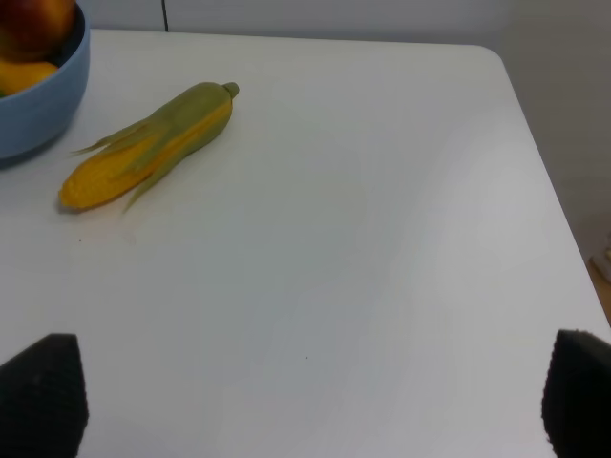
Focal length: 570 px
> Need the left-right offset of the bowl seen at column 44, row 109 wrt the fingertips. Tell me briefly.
21.6 centimetres left, more or less.
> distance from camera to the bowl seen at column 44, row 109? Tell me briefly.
It's 47.9 centimetres away.
